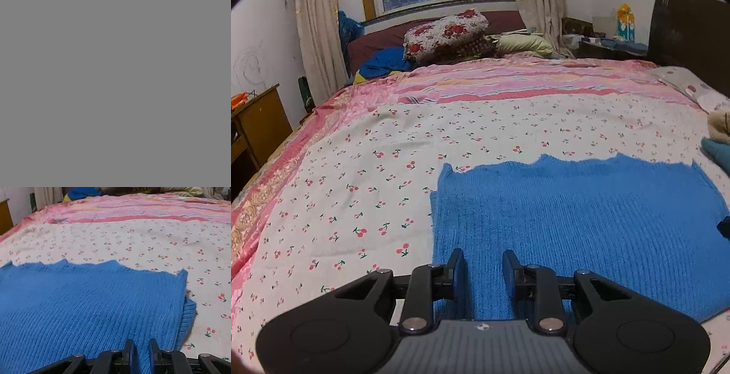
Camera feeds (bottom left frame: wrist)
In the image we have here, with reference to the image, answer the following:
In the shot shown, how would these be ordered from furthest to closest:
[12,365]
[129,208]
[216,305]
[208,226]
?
1. [129,208]
2. [208,226]
3. [216,305]
4. [12,365]

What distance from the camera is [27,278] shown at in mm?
283

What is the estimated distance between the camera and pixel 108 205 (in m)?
0.78

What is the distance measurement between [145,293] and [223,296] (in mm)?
123

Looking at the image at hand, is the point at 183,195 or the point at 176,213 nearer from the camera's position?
the point at 176,213

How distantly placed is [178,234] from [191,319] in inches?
11.92

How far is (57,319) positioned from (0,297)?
0.484 ft

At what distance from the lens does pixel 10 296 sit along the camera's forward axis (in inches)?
9.48

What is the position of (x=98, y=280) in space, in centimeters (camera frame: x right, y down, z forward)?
(-2.6, -0.1, 26.2)

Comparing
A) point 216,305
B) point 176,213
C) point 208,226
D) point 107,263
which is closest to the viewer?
point 216,305

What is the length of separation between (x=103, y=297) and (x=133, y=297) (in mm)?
37

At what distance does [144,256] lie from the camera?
335 millimetres

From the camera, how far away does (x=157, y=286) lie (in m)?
0.23

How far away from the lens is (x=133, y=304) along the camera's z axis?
0.634 ft

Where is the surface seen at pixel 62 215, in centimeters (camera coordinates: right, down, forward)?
(-28.2, -34.0, 79.6)

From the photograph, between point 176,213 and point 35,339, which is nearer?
point 35,339

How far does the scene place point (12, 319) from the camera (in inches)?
7.72

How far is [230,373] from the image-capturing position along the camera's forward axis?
56mm

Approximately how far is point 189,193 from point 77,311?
157.8 centimetres

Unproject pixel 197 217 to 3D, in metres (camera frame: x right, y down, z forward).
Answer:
(0.284, -0.239, 0.529)

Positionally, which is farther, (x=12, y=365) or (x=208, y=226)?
(x=208, y=226)

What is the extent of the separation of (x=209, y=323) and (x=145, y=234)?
1.015 ft

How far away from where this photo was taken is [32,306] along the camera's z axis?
0.691 ft
